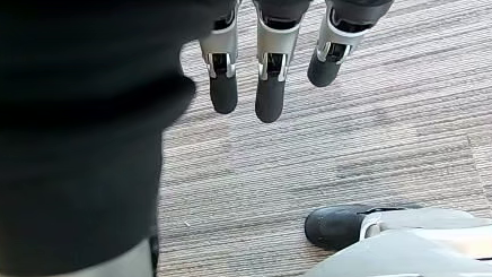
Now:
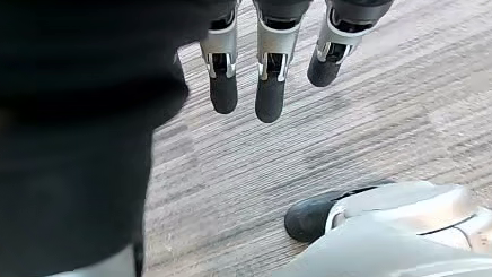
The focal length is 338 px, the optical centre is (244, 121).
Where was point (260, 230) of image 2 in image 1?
[279, 226]
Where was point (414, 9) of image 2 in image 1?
[477, 41]
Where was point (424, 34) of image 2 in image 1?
[483, 68]
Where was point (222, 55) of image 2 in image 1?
on the gripper
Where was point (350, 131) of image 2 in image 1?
[388, 149]
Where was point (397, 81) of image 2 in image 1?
[445, 109]
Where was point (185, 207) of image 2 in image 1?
[210, 189]
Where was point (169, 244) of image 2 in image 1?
[188, 221]
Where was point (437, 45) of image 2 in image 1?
out of view
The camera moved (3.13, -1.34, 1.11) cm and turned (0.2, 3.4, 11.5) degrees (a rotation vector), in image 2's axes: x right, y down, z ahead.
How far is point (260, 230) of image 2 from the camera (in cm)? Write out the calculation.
In image 1: (279, 226)
Lens distortion: small
With the camera's turn undone = (279, 226) rotated by (-0.2, -3.4, -11.5) degrees = (279, 220)
Shift in x = 279 - 260 = 19 px
Pixels from centre = 279 - 244 = 35 px
Depth = (focal length * move right - pixels from centre * move ahead) / shift = (338 * 3.13 - 35 * 1.11) / 19 = (1057.94 - 38.85) / 19 = 1019.09 / 19 = 53.6 cm
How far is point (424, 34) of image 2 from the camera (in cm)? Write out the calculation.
In image 1: (483, 68)
Lens distortion: small
With the camera's turn undone = (483, 68) rotated by (-0.2, -3.4, -11.5) degrees = (440, 28)
Shift in x = 440 - 424 = 16 px
Pixels from centre = 440 - 244 = 196 px
Depth = (focal length * move right - pixels from centre * move ahead) / shift = (338 * 3.13 - 196 * 1.11) / 16 = (1057.94 - 217.56) / 16 = 840.38 / 16 = 52.5 cm
